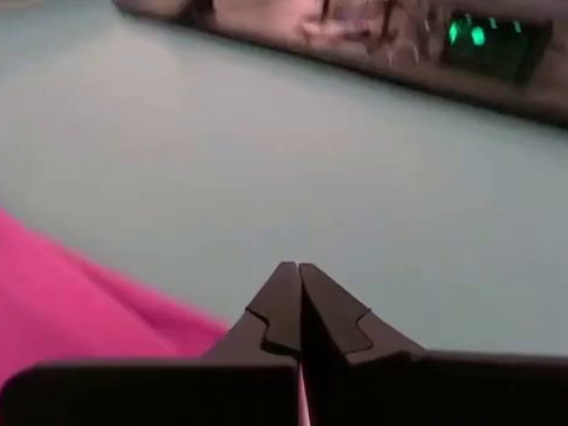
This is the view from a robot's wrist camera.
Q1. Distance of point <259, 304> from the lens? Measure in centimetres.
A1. 7.7 cm.

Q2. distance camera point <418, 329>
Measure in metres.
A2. 0.164 m.

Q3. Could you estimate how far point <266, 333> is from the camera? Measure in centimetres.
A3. 6.5 cm.

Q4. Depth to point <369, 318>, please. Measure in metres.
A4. 0.072 m.

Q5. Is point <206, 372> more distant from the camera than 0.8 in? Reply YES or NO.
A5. YES.

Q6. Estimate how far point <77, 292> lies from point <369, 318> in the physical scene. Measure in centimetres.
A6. 14.0 cm.

